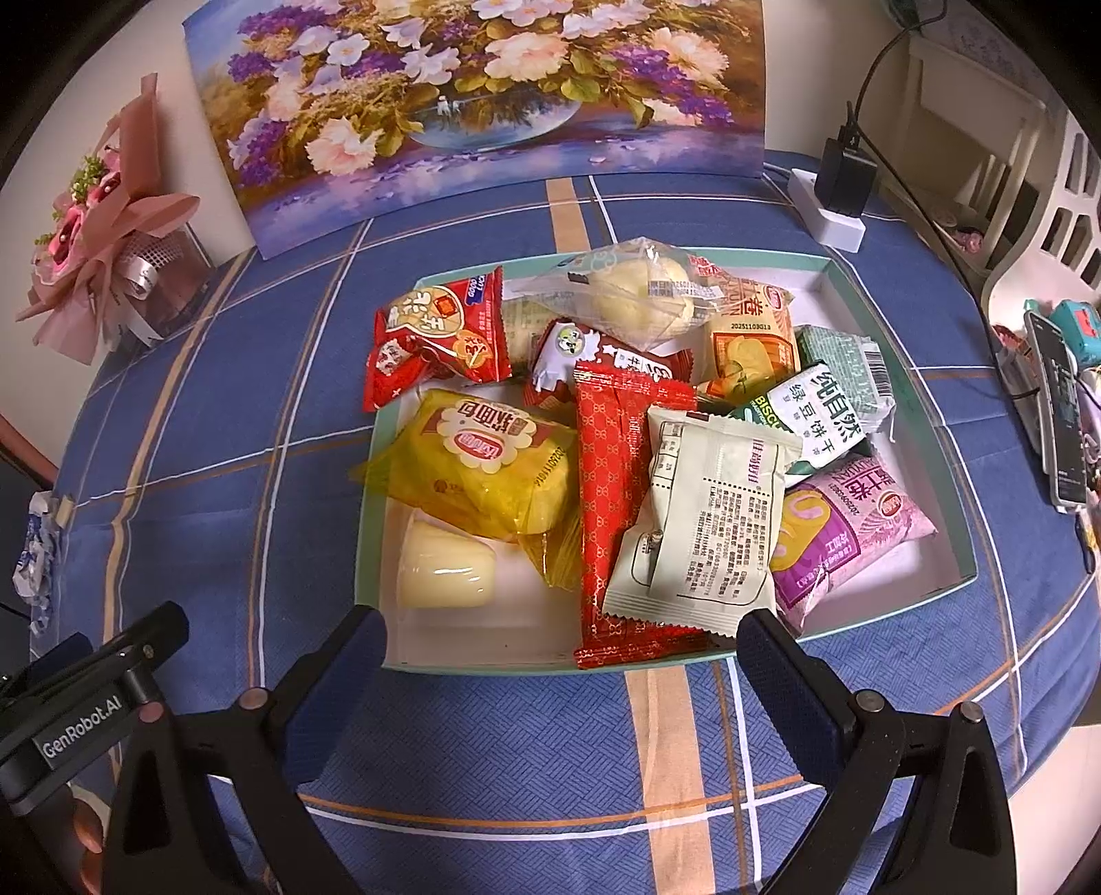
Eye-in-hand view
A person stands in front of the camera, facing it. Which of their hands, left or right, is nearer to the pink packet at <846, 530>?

left

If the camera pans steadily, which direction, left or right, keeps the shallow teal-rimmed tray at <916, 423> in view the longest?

right

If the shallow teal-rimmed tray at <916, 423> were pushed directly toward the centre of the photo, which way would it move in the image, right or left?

left

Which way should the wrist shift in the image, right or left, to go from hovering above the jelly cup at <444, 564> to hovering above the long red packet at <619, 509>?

right

